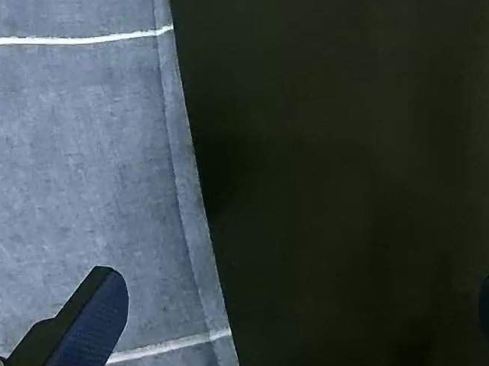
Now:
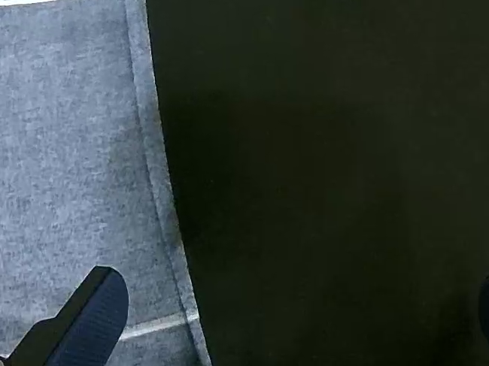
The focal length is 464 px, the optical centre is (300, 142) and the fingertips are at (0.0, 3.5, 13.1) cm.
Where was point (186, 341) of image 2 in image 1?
[209, 357]
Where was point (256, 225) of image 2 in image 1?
[275, 258]
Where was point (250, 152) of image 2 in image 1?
[272, 195]
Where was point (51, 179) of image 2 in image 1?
[91, 210]
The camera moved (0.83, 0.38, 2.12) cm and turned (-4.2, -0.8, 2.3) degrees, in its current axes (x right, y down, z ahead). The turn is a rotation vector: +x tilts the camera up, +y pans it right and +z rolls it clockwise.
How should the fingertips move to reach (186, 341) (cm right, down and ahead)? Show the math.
In image 1: (209, 357)
Lens distortion: significant, but it mostly cancels in the depth
With the camera's turn undone = (209, 357) rotated by (4.2, 0.8, -2.3) degrees = (226, 320)
Shift in x = 226 − 186 = 40 px
Pixels from centre = 226 − 300 = -74 px
Depth = (focal length × move right − pixels from centre × move ahead) / shift = (464 × 0.83 − (-74) × 2.12) / 40 = (385.12 − (-156.88)) / 40 = 542 / 40 = 13.6 cm
Right of the camera ≈ -3.7 cm
Down from the camera ≈ 6.4 cm
From the fingertips = (right, down, depth) − fingertips = (-3.7, 6.4, 13.6) − (0.0, 3.5, 13.1) = (-3.7, 2.9, 0.5) cm
Between the fingers? no
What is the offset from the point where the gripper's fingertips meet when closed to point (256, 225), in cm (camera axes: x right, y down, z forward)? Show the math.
In image 1: (275, 258)
Lens distortion: small
With the camera's turn undone = (275, 258) rotated by (4.2, 0.8, -2.3) degrees = (286, 223)
Shift in x = 286 − 256 = 30 px
Pixels from centre = 286 − 300 = -14 px
Depth = (focal length × move right − pixels from centre × move ahead) / shift = (464 × 0.83 − (-14) × 2.12) / 30 = (385.12 − (-29.68)) / 30 = 414.8 / 30 = 13.8 cm
Right of the camera = (x − centre x) × depth / focal length = (256 − 300) × 13.8 / 464 = -1.3 cm
Down from the camera = (y − centre y) × depth / focal length = (225 − 142) × 13.8 / 464 = 2.5 cm
From the fingertips = (right, down, depth) − fingertips = (-1.3, 2.5, 13.8) − (0.0, 3.5, 13.1) = (-1.3, -1.0, 0.7) cm
Between the fingers? maybe
